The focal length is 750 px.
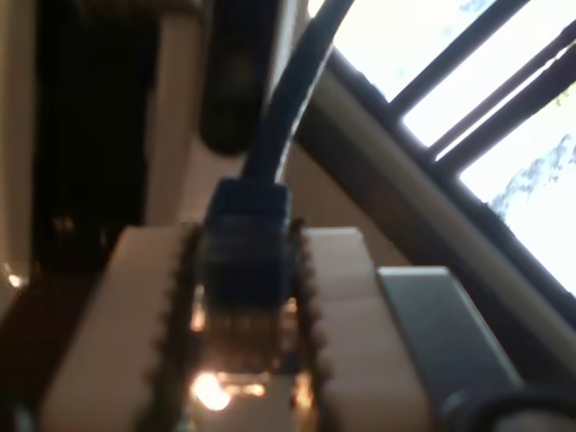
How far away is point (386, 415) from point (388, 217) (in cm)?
268.4

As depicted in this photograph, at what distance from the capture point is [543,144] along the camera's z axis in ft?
9.171

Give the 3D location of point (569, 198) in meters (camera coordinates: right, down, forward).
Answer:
(1.039, -0.064, 2.848)

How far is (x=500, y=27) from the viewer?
8.695 ft

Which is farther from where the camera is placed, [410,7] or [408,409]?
[410,7]

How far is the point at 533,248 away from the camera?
2.888 meters

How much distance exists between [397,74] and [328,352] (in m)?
2.655

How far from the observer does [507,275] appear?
2.779 m

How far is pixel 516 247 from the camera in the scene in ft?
9.256

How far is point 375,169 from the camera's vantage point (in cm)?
269.9

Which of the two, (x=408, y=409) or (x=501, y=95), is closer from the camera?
(x=408, y=409)

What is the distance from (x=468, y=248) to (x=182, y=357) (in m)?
2.750

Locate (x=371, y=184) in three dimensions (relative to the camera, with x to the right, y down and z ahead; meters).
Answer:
(0.300, -0.112, 2.712)

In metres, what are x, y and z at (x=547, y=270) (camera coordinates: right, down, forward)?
(0.964, 0.206, 2.848)

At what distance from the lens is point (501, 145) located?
110.54 inches

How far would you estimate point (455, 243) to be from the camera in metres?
2.736

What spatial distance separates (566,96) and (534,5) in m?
0.350

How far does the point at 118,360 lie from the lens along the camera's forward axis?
82 mm

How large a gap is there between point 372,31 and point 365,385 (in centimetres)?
264.7

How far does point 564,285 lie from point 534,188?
1.303 feet

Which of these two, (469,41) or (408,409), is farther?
(469,41)
